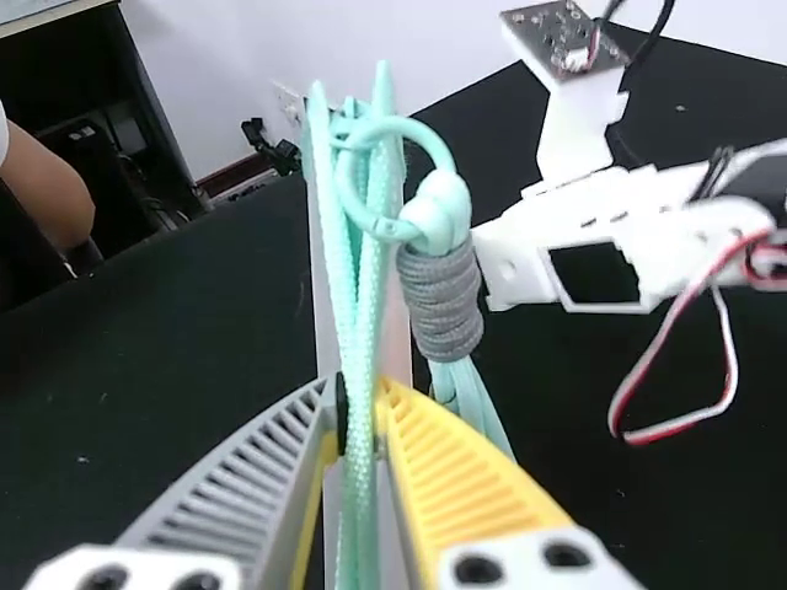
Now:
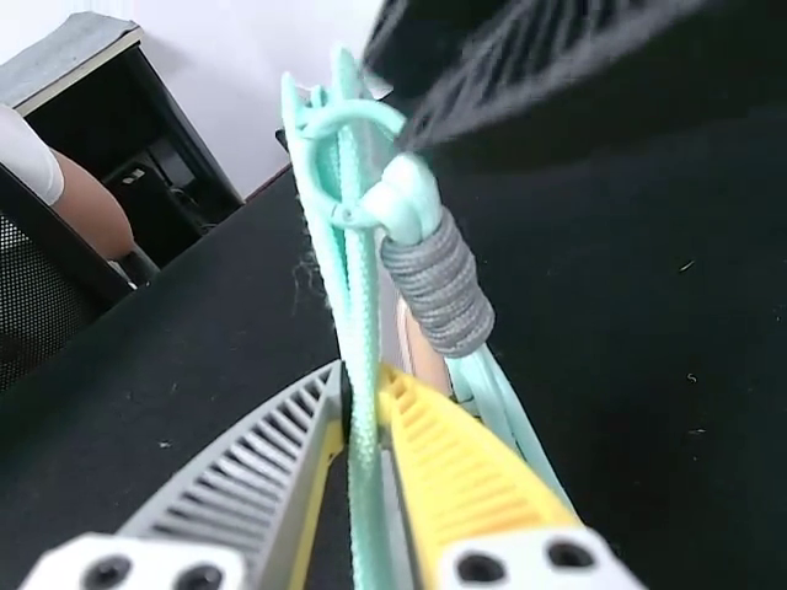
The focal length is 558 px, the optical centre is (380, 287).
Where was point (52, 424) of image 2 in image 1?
out of view
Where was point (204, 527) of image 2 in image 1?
on the gripper
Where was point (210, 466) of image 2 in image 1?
on the gripper
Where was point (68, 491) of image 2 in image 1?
out of view
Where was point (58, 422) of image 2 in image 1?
out of view
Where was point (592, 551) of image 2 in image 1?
on the gripper
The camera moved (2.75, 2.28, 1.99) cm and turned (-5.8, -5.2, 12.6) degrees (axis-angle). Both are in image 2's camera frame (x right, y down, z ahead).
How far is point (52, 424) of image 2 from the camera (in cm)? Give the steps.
Same point in image 1: out of view, so can't triangulate
Depth ≈ 39.6 cm
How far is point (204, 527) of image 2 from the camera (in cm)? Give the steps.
Same point in image 1: it moves with the camera, so can't triangulate
Depth ≈ 8.1 cm
